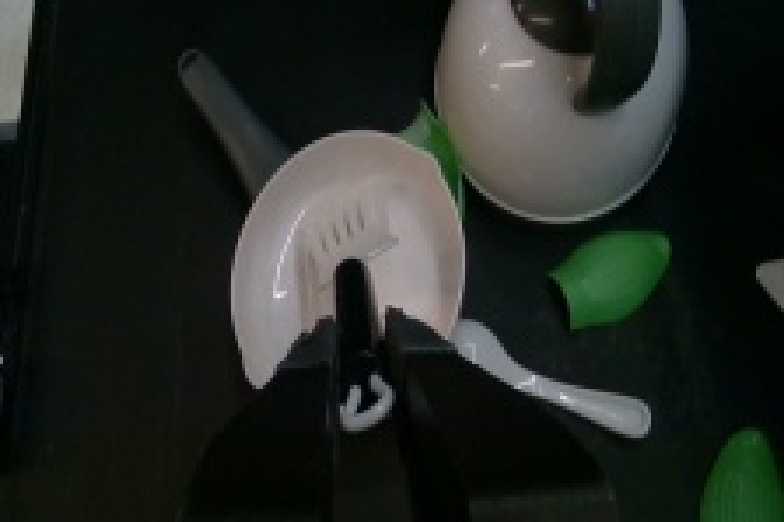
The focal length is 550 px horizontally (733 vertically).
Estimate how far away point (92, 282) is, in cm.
33.8
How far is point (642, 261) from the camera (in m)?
0.276
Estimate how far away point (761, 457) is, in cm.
24.8
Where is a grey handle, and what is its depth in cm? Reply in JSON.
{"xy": [253, 152], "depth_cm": 32.1}
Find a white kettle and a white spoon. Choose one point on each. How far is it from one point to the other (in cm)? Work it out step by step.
White kettle: at (561, 68), depth: about 24.2 cm
White spoon: at (624, 415), depth: about 26.3 cm
Offset in the image plane: about 12.5 cm
Depth offset = 26.3 - 24.2 = 2.1 cm
Distance = sqrt(offset in the image plane^2 + depth offset^2) = sqrt(12.5^2 + 2.1^2) = 12.7 cm
